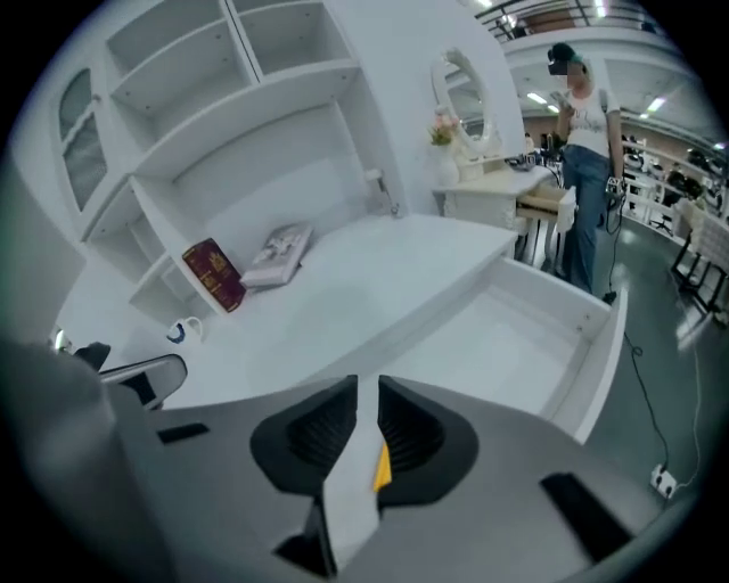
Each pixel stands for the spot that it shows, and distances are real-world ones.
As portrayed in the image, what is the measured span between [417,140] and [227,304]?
3.616 feet

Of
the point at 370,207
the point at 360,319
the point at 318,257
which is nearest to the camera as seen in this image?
the point at 360,319

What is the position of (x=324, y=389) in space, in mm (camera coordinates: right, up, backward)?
(-24, -55, -86)

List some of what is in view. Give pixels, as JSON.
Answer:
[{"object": "yellow handle", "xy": [381, 465]}, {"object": "person", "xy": [584, 124]}]

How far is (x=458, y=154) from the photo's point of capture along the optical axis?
75.3cm

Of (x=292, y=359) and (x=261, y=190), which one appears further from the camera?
(x=261, y=190)

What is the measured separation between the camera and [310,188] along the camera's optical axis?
619mm

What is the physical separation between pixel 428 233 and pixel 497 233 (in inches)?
6.35

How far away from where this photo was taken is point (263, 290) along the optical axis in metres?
0.489

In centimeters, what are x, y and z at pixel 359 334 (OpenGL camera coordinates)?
(-1.2, -6.0, -23.5)

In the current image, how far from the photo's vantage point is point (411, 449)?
6.6cm

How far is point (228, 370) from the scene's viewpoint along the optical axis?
0.869 feet

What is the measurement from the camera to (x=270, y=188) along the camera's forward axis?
1.819 ft

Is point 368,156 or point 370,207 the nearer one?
point 368,156

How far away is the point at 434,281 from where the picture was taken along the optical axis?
264 mm

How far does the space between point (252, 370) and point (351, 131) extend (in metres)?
0.853

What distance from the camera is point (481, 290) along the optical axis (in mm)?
374

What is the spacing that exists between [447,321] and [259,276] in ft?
1.689
